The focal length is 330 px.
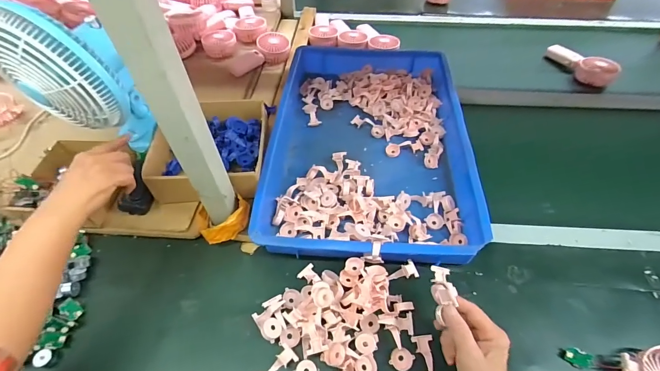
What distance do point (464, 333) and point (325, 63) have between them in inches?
26.76

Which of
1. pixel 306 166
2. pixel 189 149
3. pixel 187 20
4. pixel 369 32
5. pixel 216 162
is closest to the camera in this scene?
pixel 189 149

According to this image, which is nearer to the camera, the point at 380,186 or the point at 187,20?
the point at 380,186

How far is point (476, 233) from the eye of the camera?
1.706 ft

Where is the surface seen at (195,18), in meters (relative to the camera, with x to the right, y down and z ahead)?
(-0.337, -0.420, 0.825)

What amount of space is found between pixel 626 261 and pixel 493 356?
34.1 cm

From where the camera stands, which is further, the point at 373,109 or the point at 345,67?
the point at 345,67

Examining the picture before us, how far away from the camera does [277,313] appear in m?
0.48

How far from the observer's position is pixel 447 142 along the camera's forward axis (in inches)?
26.07

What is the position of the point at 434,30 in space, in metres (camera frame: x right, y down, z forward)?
(0.331, -0.491, 1.042)

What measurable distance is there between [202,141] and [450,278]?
436 millimetres

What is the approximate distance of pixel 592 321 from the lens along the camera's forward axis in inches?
19.65

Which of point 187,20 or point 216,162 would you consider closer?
point 216,162

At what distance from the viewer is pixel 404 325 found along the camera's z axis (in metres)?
0.48

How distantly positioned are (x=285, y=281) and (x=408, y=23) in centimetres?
85.7

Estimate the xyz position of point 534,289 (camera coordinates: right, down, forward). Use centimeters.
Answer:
(31.8, 16.1, 51.0)

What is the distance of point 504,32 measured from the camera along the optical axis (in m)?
1.18

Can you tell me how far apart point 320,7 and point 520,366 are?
1289 mm

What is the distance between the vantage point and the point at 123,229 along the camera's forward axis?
577 mm

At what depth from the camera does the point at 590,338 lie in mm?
485

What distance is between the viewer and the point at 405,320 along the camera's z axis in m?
0.48

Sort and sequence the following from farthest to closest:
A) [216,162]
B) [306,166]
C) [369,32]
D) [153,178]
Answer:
[369,32] > [306,166] > [153,178] > [216,162]

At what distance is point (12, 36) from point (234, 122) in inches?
12.40
